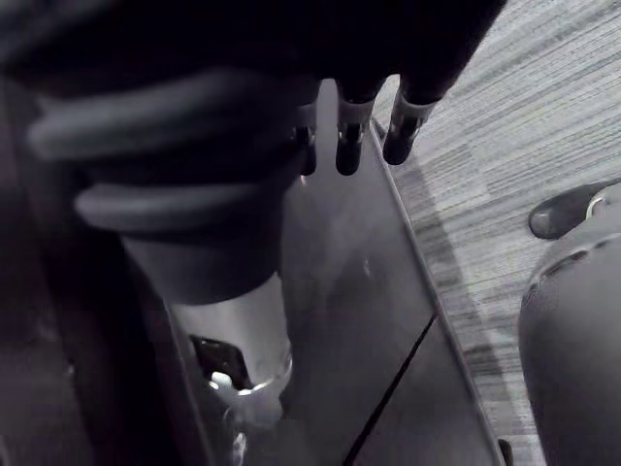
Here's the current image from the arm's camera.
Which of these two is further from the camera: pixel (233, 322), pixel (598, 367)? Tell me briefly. My answer is pixel (598, 367).
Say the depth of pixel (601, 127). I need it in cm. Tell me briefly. Its depth is about 43.7 centimetres.
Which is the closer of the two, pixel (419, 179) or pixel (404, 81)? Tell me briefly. Pixel (404, 81) is nearer the lens.
